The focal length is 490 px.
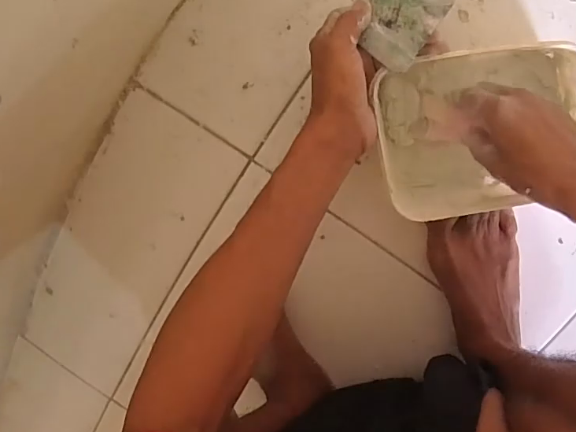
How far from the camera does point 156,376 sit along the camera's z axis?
0.279m

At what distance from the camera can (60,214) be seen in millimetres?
541

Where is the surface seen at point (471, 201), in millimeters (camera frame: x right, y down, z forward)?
(163, -15, 412)

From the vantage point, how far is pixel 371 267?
518mm

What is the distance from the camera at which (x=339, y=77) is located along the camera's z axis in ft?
1.129

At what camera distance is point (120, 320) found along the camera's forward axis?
1.895 feet

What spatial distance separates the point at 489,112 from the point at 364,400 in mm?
295

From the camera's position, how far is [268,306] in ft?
1.031

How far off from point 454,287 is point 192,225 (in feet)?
0.935

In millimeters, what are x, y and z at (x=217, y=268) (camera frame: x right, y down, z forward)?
(-45, 33, 305)

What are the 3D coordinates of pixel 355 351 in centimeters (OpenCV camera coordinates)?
(7.7, 15.5, 53.9)

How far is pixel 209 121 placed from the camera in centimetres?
48.9

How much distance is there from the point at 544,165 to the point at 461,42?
0.189 meters

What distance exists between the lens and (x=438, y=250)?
46.5 centimetres

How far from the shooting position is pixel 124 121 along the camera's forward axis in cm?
50.1
